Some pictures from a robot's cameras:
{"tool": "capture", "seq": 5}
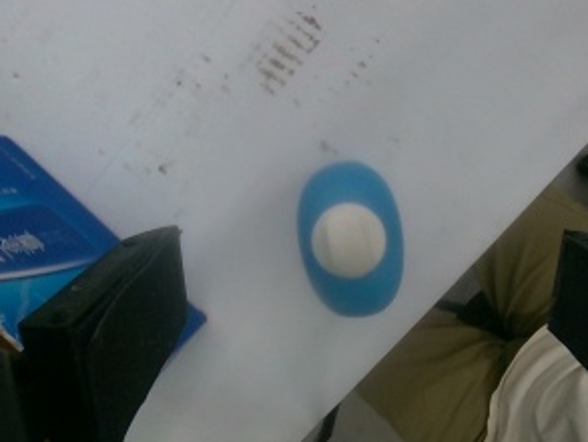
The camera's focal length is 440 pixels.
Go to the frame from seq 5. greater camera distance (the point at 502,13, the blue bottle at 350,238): The point at 502,13
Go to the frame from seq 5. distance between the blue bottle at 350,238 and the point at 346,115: 21.0 centimeters
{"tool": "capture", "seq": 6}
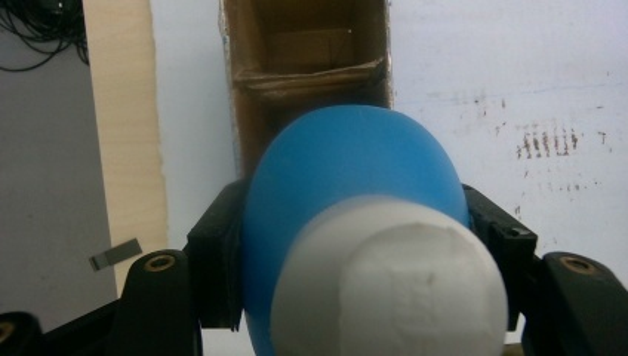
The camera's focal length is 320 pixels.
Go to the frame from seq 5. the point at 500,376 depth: 48.3 centimeters
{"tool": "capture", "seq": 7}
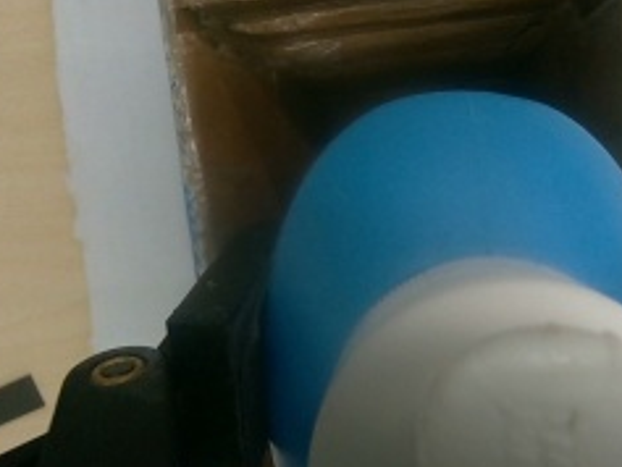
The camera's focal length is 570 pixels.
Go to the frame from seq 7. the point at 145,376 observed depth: 7.2 centimeters
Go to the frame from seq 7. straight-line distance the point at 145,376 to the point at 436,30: 14.6 centimeters
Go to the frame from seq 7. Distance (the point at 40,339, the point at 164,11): 27.6 centimeters
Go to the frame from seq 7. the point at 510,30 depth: 17.2 centimeters
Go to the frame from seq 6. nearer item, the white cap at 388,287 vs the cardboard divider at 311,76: The white cap
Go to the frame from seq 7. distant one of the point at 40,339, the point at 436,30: The point at 40,339
